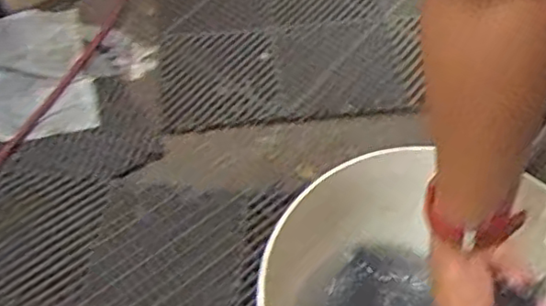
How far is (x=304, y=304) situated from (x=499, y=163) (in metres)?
0.321

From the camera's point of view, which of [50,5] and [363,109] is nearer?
[363,109]

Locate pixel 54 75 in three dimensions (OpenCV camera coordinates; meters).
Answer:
(-0.370, -0.131, 1.081)

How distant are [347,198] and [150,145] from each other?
0.395 metres

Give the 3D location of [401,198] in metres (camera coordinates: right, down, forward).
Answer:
(0.148, 0.052, 0.752)

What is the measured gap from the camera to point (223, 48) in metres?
1.128

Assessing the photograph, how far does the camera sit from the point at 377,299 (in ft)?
2.387

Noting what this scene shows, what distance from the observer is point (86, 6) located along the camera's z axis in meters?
1.165

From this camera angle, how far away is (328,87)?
1077mm

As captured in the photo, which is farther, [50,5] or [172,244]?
[50,5]

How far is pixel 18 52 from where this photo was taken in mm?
1095

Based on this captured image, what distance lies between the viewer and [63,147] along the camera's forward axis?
3.245ft

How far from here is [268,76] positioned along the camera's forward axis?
3.567 feet

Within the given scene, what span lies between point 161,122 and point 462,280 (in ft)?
2.009

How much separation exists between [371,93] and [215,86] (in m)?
0.260

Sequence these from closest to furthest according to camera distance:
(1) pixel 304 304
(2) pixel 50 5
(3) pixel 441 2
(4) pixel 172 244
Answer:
(3) pixel 441 2, (1) pixel 304 304, (4) pixel 172 244, (2) pixel 50 5

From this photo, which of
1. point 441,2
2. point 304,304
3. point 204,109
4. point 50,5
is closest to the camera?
point 441,2

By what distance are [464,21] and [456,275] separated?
0.768ft

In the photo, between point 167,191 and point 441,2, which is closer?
point 441,2

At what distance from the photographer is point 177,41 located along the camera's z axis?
113.9 centimetres

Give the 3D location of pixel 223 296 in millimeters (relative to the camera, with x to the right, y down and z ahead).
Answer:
(-67, 193, 870)

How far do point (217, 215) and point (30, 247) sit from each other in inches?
10.37

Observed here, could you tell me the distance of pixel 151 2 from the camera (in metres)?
1.173
